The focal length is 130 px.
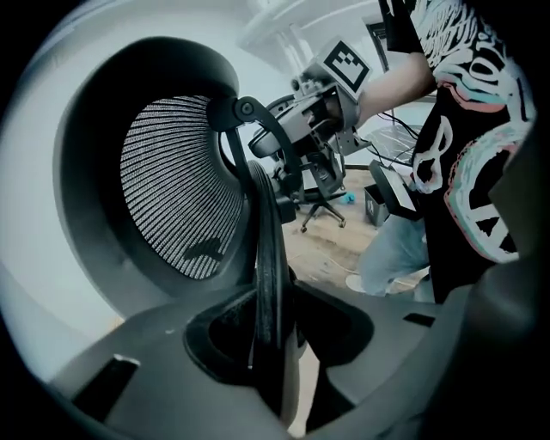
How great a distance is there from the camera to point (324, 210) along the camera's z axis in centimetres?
137.5

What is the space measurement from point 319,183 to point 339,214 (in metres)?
0.429

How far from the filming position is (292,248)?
3.995 feet

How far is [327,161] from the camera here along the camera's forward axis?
2.691ft

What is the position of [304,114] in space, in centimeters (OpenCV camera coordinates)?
(3.7, -12.9, 13.2)

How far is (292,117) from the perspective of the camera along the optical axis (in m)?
0.131

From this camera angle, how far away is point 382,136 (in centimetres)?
62.0

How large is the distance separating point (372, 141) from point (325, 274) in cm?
100.4

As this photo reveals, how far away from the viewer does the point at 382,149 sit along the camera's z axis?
0.552m

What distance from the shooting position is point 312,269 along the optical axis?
99.7 centimetres

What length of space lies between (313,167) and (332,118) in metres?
0.752

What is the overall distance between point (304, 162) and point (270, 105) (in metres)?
0.442

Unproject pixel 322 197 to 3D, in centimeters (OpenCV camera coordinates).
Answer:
(37.4, -17.1, 96.0)

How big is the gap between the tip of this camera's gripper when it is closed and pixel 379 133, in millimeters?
1113

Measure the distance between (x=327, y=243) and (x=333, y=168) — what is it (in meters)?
0.641

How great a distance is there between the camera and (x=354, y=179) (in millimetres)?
1527

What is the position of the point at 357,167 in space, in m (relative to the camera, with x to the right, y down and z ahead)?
(1.215, -0.760, 1.620)

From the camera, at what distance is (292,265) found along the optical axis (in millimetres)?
1097

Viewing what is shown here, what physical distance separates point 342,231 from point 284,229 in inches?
23.83
